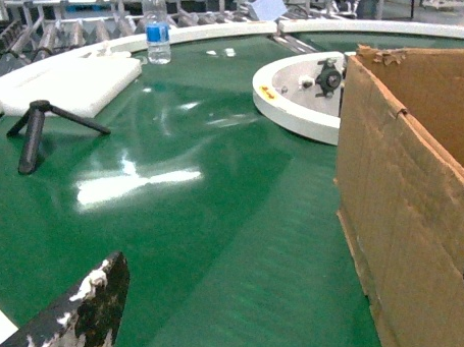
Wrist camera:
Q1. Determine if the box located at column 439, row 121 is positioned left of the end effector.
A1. No.

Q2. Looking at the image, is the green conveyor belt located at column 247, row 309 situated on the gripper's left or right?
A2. Left.

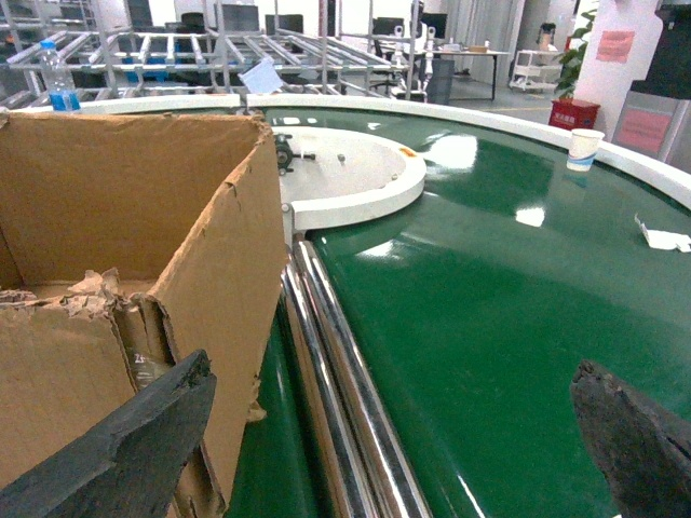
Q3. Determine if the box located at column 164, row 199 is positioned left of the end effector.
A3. Yes.

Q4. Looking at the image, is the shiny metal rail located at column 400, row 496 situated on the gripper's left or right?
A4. Right.

